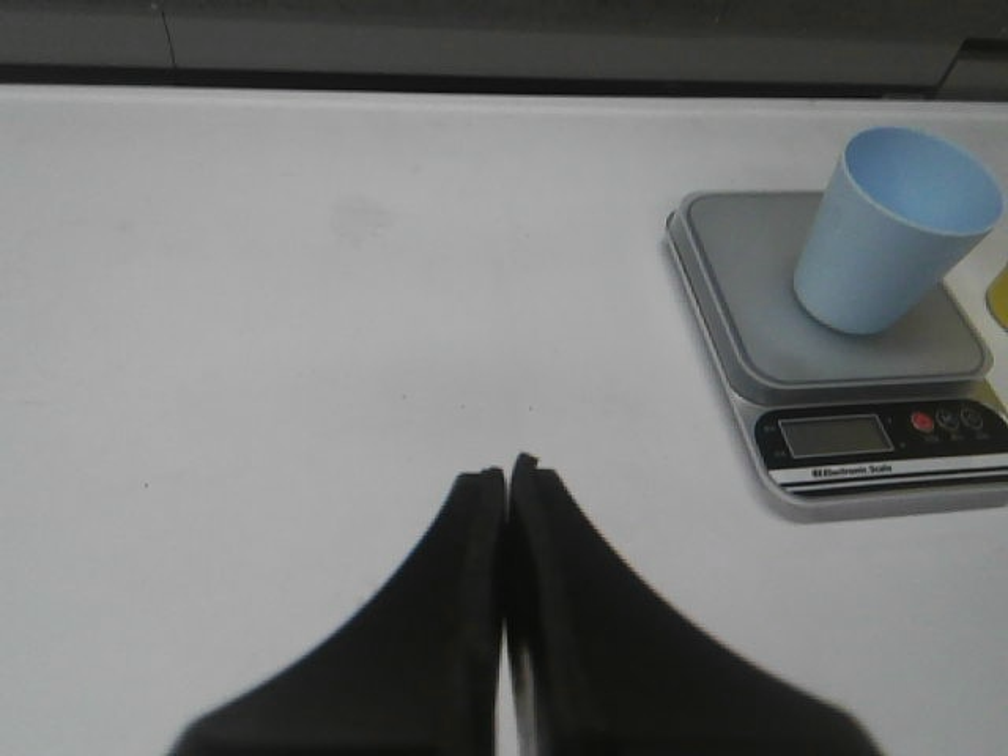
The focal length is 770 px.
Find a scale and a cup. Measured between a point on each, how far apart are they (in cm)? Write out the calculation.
Scale: pixel (884, 424), depth ≈ 39.2 cm
Cup: pixel (907, 203), depth ≈ 39.8 cm
Difference across the image ≈ 11.3 cm
Depth difference = 39.8 − 39.2 = 0.6 cm
Straight-line distance = √(difference across the image² + depth difference²) = √(11.3² + 0.6²) = 11.3 cm
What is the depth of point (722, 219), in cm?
45.8
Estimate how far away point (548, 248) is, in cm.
48.1
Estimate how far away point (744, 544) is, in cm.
36.4
